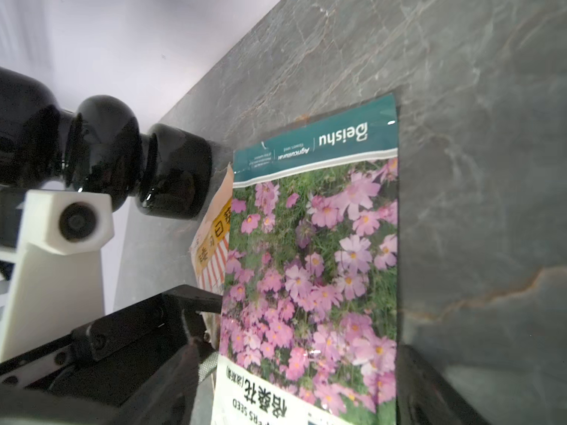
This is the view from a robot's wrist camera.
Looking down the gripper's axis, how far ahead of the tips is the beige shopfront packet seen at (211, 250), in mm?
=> Ignoring sideways offset, the beige shopfront packet seen at (211, 250) is ahead of the fingertips along the gripper's pointing direction by 134 millimetres.
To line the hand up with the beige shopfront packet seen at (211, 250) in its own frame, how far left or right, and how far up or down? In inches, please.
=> Aligning the claw with the beige shopfront packet seen at (211, 250) in the tool frame takes 3.0 inches to the left and 1.5 inches down.
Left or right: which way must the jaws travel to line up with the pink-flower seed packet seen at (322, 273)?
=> Horizontally, the pink-flower seed packet seen at (322, 273) is offset from the gripper to the right.
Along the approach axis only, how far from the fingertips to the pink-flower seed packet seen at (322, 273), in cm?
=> Only counting the approach direction, the pink-flower seed packet seen at (322, 273) is forward of the fingertip plane by 3.9 centimetres.
